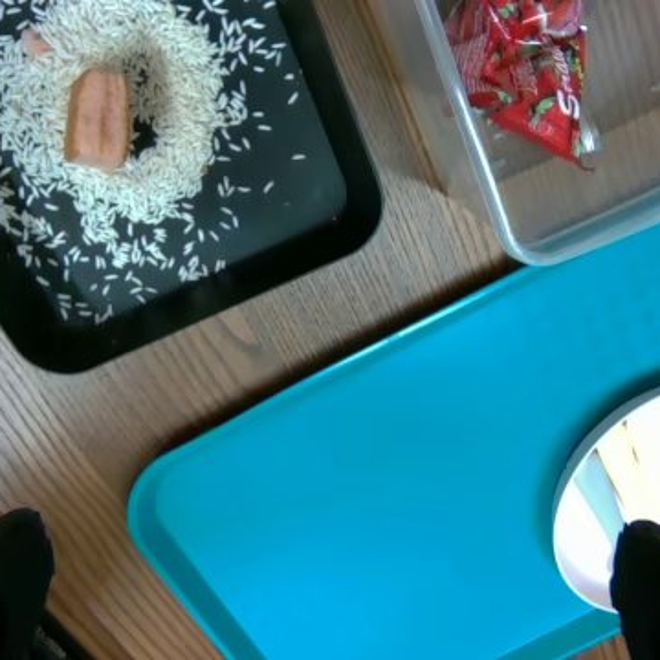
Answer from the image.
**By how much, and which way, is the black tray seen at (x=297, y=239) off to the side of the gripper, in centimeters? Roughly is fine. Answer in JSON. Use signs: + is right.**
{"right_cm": -2}

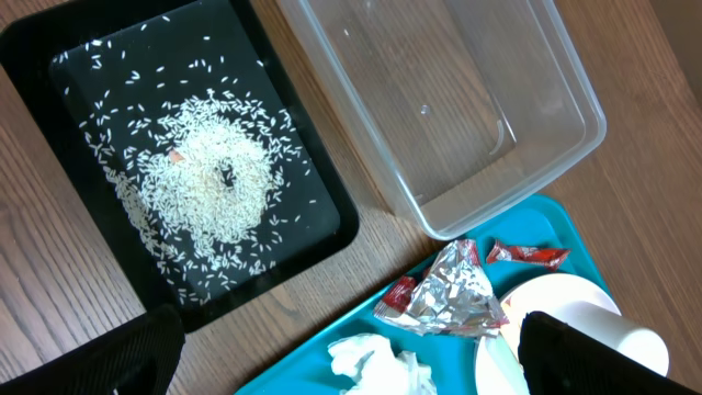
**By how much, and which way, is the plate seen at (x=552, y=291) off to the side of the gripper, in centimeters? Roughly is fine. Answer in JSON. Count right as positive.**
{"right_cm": 21}

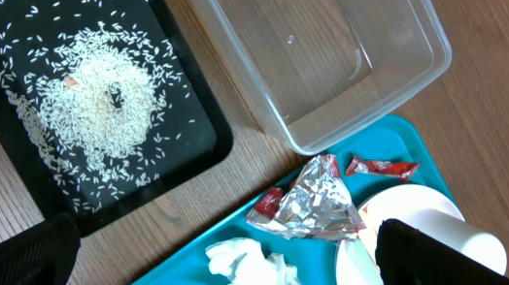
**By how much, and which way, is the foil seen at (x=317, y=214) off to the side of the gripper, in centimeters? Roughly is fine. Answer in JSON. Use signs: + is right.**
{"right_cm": 9}

